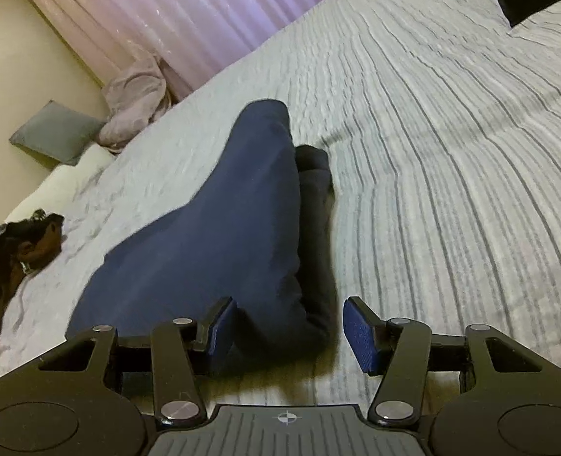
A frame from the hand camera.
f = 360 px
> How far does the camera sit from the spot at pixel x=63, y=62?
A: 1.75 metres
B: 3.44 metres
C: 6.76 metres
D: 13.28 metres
A
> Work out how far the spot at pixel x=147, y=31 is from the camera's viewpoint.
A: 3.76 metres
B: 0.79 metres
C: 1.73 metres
C
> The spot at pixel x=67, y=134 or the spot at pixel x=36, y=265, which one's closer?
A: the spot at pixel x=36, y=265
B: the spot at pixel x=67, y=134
A
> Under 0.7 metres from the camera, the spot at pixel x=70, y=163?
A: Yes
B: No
B
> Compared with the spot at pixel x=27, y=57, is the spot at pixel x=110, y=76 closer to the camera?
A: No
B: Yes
A
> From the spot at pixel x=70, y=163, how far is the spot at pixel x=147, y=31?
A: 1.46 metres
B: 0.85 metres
B
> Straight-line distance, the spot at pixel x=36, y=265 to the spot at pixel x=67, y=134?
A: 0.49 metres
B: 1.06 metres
B
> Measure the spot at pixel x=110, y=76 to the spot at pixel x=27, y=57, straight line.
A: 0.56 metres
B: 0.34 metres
A
